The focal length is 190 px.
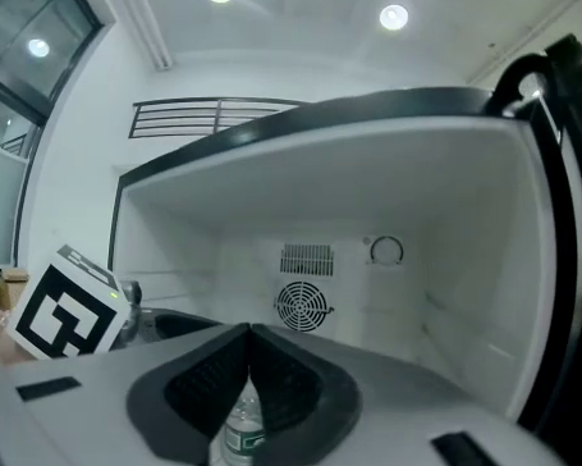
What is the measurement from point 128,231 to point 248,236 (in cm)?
20.0

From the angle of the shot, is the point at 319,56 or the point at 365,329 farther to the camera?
the point at 319,56

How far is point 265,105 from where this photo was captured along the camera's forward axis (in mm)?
2829

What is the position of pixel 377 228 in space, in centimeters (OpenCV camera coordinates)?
(12.5, -0.6, 27.2)

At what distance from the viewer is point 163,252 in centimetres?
24.1

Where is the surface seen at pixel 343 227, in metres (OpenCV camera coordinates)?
(0.078, -0.008, 0.289)

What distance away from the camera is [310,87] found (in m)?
3.099

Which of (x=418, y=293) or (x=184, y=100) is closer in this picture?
(x=418, y=293)

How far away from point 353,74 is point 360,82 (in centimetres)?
23.1

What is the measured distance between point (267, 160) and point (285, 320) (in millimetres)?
259

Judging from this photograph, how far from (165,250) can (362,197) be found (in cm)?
26.5

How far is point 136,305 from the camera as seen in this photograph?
0.129 metres

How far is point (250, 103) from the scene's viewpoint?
109.43 inches

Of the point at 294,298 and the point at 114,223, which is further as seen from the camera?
the point at 294,298

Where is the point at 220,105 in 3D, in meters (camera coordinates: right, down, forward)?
(-1.064, -2.073, 2.628)

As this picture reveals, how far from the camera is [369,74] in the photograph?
3398 mm

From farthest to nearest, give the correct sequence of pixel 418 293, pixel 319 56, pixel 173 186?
1. pixel 319 56
2. pixel 418 293
3. pixel 173 186

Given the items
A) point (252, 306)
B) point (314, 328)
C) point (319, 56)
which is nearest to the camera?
point (314, 328)

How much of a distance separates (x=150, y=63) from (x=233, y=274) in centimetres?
470.7

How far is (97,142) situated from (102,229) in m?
1.307

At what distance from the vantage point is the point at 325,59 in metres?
3.080

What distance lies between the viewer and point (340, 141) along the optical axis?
0.333ft

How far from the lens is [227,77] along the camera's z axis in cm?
280.1
